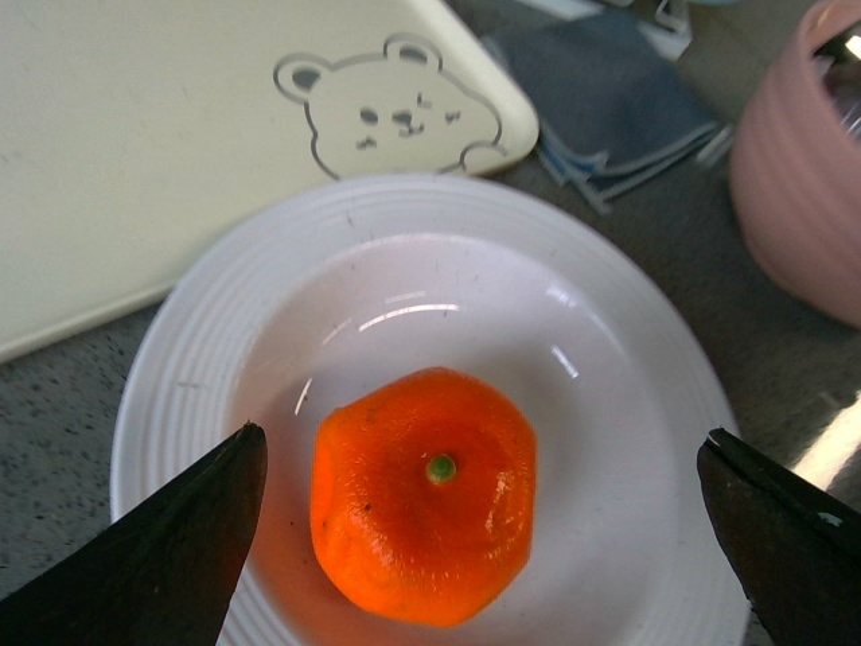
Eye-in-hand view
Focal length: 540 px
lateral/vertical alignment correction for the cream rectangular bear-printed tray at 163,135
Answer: Approximately 12.7 centimeters to the left and 2.6 centimeters up.
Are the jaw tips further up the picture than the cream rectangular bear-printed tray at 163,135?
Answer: Nope.
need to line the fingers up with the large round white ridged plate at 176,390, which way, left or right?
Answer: Hmm, left.
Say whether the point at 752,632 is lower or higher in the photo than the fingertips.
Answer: The point at 752,632 is lower in the photo.
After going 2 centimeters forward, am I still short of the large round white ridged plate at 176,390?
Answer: yep
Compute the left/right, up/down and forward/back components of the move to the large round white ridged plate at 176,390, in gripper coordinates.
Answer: In the gripper's own frame, the offset from the fingertips to the large round white ridged plate at 176,390 is 8.3 centimeters to the left, 2.5 centimeters down and 5.1 centimeters forward.
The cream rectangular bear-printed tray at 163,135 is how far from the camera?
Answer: It's roughly 23.7 centimeters from the lens.
